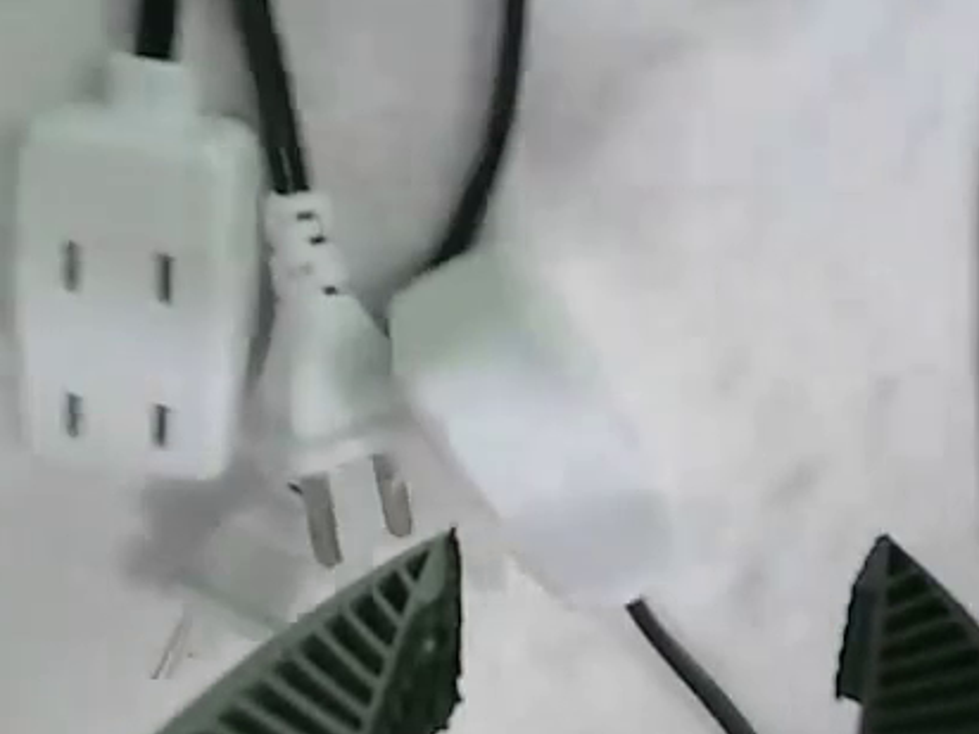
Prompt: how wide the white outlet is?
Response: 32 mm wide.

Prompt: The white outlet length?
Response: I'd say 58 mm.

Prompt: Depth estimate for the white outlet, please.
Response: 146 mm, roughly.

